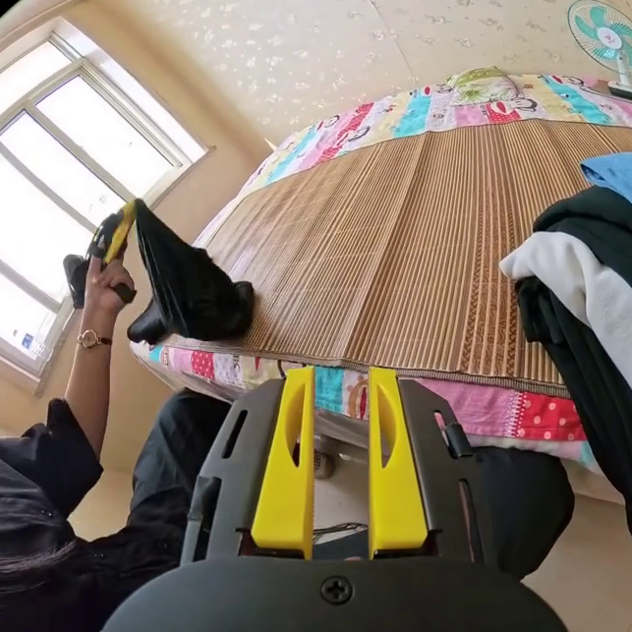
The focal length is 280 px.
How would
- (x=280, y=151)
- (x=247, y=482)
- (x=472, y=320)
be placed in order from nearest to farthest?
(x=247, y=482), (x=472, y=320), (x=280, y=151)

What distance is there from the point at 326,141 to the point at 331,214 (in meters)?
0.853

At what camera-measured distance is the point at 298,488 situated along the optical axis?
0.063 m

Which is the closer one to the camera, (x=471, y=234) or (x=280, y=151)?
(x=471, y=234)

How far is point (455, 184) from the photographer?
556 mm

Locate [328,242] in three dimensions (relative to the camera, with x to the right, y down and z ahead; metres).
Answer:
(0.028, -0.173, 0.648)

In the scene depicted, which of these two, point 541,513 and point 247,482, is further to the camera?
point 541,513

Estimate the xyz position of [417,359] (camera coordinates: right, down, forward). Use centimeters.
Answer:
(13.3, 5.3, 34.5)

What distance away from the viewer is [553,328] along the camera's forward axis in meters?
0.235

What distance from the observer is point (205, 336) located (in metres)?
0.587

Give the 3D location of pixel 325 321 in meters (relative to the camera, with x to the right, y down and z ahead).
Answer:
(0.017, 0.010, 0.483)

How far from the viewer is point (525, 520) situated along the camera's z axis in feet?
0.601

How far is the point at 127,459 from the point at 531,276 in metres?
2.070

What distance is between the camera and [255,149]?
207.7 cm

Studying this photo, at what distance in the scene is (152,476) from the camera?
473 mm

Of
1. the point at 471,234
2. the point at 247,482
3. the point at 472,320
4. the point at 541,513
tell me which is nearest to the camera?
the point at 247,482

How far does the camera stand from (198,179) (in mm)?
1849

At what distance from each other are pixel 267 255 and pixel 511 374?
674 mm

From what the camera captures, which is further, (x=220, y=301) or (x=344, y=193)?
(x=344, y=193)

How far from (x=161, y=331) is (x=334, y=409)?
2.357 ft

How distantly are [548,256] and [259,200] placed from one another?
117.1 cm

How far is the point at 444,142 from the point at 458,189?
319 mm

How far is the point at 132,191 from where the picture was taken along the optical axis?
1.713m
